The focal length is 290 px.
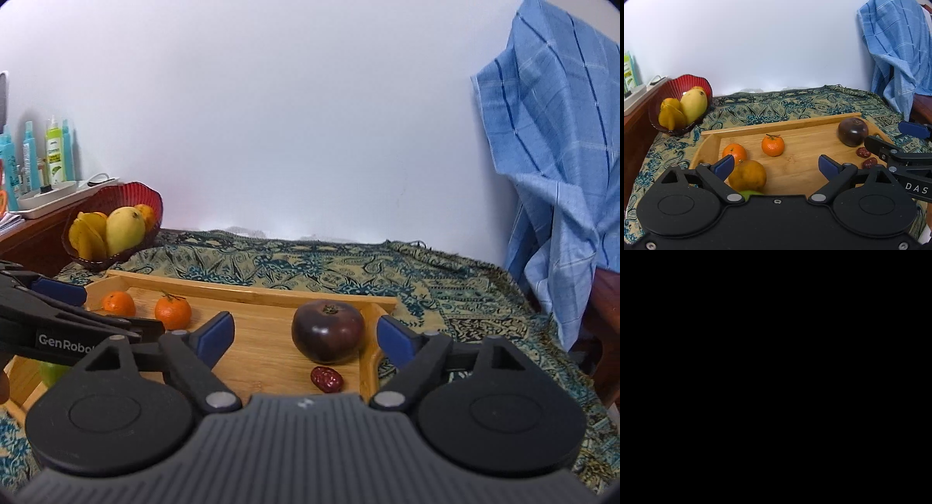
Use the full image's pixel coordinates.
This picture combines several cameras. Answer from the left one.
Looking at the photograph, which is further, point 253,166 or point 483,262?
point 253,166

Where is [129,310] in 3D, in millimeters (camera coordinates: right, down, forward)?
(-194, 68, 270)

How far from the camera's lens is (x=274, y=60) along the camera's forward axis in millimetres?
518

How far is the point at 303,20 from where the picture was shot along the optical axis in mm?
474

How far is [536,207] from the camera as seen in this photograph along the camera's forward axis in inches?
18.98

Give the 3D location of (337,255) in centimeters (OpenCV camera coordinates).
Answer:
(5.3, 1.4, 50.3)

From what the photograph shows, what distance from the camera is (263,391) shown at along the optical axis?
0.216 meters

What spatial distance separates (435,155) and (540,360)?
45.8 cm

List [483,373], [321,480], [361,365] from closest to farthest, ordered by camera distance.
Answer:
1. [321,480]
2. [483,373]
3. [361,365]

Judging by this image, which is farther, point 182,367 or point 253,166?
point 253,166

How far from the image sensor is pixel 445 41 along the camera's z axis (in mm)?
448

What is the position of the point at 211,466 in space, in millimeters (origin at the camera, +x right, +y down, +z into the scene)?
(-16, 37, 36)

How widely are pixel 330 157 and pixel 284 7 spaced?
367mm

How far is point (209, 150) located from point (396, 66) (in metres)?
0.450

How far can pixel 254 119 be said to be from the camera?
57.3 cm

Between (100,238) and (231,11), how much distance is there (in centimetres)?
55.3

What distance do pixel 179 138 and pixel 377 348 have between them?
0.623m

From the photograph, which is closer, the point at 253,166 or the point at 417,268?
the point at 417,268

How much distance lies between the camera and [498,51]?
42.6 cm

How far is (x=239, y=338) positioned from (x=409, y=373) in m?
0.233

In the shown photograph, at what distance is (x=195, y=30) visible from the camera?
0.498m

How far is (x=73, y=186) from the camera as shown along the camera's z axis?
489 mm

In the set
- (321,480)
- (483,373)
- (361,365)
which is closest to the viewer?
(321,480)
